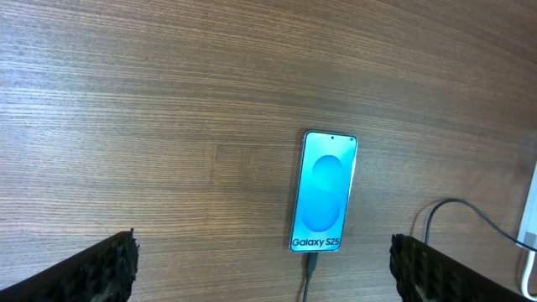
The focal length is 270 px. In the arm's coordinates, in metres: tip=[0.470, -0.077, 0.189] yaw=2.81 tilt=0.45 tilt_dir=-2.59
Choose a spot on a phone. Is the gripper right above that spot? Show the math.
Phone: at (329, 148)
Spot straight below the gripper: (210, 162)
Gap right in the picture ≈ 0.135 m
Gap up in the picture ≈ 0.015 m
Picture right, in the arm's axes = (cos(yaw), sin(yaw)) = (cos(2.81), sin(2.81)) = (-0.946, 0.326)
Picture up, in the arm's axes = (-sin(yaw), cos(yaw)) = (-0.326, -0.946)
Move = gap right * picture right + gap up * picture up = 0.135 * (-0.946, 0.326) + 0.015 * (-0.326, -0.946) = (-0.133, 0.030) m
Target = tip + move = (0.470, -0.077) + (-0.133, 0.030) = (0.337, -0.047) m
Length of the move = sqrt((-0.133)^2 + 0.030^2) = 0.136 m
Lined up (within 0.02 m)? 0.136 >= 0.02, so no
